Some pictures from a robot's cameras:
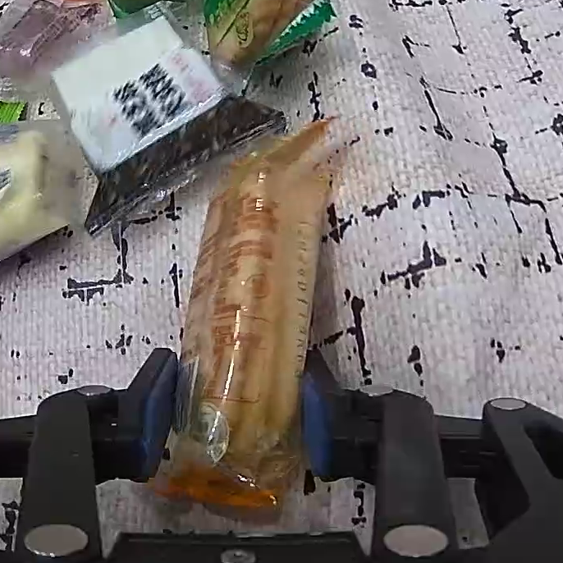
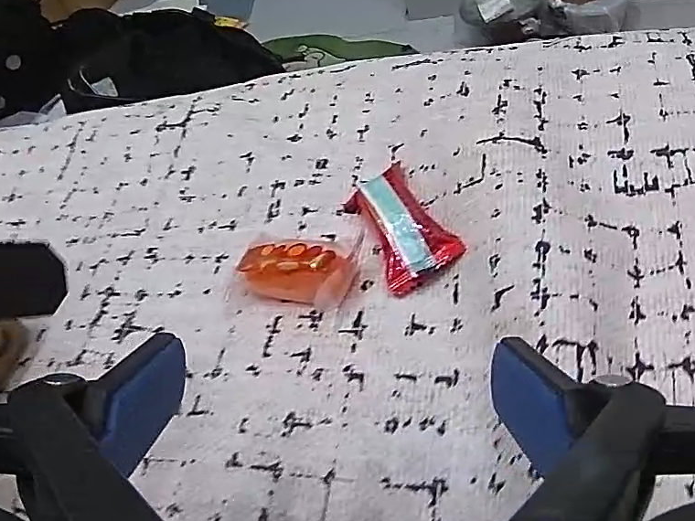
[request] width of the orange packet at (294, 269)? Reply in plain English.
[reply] A gripper closing on the orange packet at (294, 269) needs an opening of about 2.8 centimeters.
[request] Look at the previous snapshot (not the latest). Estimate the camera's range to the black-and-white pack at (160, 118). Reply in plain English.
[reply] The camera's distance to the black-and-white pack at (160, 118) comes out to 18.9 centimeters.
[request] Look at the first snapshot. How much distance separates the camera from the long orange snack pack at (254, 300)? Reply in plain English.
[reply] The long orange snack pack at (254, 300) lies at roughly 13.0 centimeters from the camera.
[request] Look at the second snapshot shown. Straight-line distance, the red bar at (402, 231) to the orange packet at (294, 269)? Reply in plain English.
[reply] The real-world distance between the red bar at (402, 231) and the orange packet at (294, 269) is approximately 4.7 centimeters.
